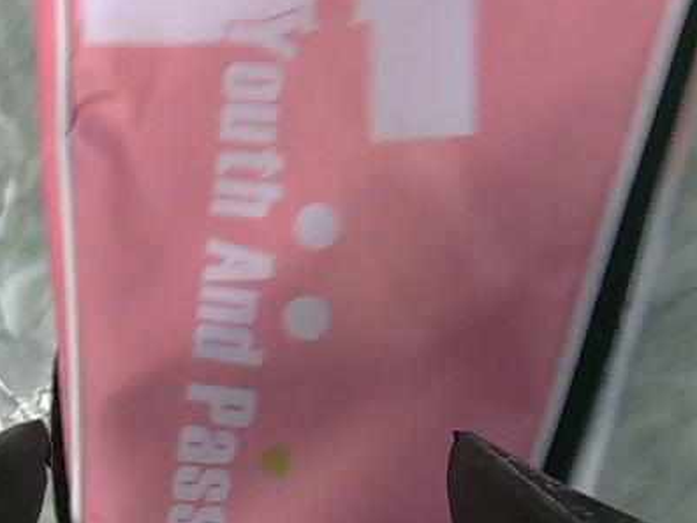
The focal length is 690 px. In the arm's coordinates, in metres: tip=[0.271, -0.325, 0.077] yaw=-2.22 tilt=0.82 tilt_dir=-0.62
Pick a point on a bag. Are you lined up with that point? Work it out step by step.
Bag: at (356, 164)
Where the gripper would land if lowered vertically: (257, 421)
Gap right in the image ~ 0.025 m
Gap up in the image ~ 0.065 m
Image right, in the arm's axes = (cos(yaw), sin(yaw)) = (cos(-2.22), sin(-2.22)) = (-0.605, -0.797)
Image up, in the arm's axes = (-sin(yaw), cos(yaw)) = (0.797, -0.605)
Move = gap right * image right + gap up * image up = 0.025 * (-0.605, -0.797) + 0.065 * (0.797, -0.605) = (0.037, -0.059) m
New position = tip + move = (0.271, -0.325) + (0.037, -0.059) = (0.308, -0.384) m
Distance to move = sqrt(0.037**2 + (-0.059)**2) = 0.070 m
Lined up (within 0.02 m)? 0.070 >= 0.02, so no
